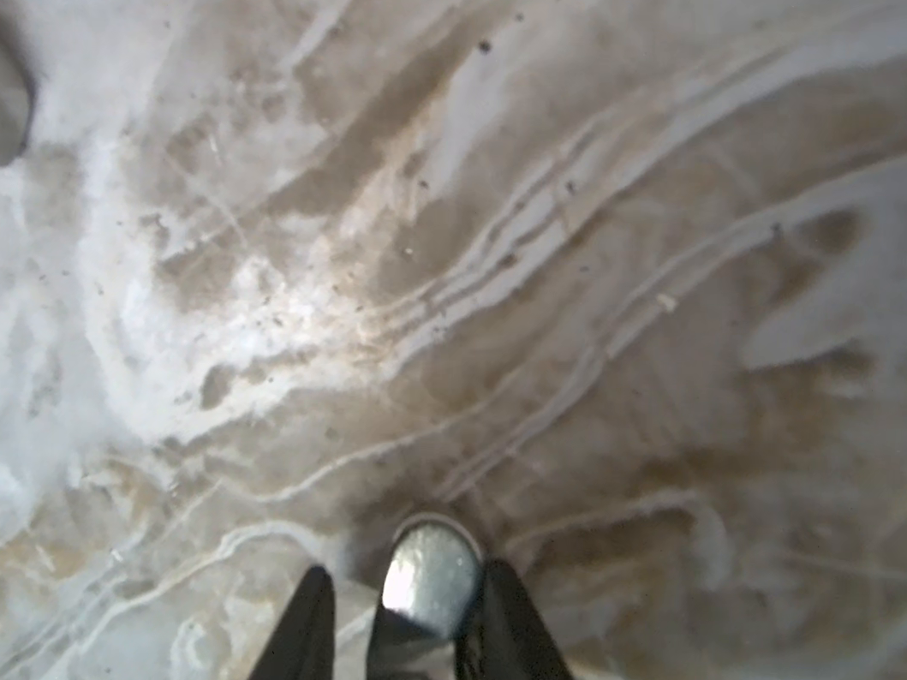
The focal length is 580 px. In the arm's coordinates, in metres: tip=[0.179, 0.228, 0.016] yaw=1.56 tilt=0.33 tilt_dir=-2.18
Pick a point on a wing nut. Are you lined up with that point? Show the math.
Wing nut: at (430, 593)
Where the gripper would land: (411, 596)
Offset right in the picture ≈ 0.004 m
Offset up in the picture ≈ 0.002 m
Picture right, in the arm's axes = (cos(yaw), sin(yaw)) = (cos(1.56), sin(1.56)) = (0.011, 1.000)
Picture up, in the arm's axes = (-sin(yaw), cos(yaw)) = (-1.000, 0.011)
Move = offset right × picture right + offset up × picture up = 0.004 × (0.011, 1.000) + 0.002 × (-1.000, 0.011) = (-0.002, 0.004) m
Goal = tip + move = (0.179, 0.228) + (-0.002, 0.004) = (0.177, 0.232) m
Length of the move = √((-0.002)² + 0.004²) = 0.004 m
Lined up (within 0.02 m)? 0.004 < 0.02, so yes
